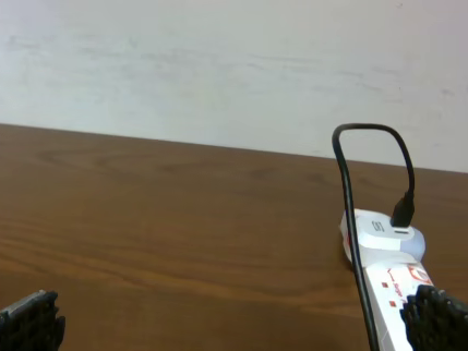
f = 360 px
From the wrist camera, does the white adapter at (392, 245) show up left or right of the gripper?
right
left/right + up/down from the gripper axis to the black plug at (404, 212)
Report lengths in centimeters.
right: 17 centimeters and down: 8 centimeters
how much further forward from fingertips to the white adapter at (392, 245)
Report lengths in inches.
8 inches
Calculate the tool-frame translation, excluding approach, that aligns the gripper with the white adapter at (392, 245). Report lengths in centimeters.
right: 15 centimeters and down: 10 centimeters
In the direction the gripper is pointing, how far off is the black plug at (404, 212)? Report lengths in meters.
0.22 meters
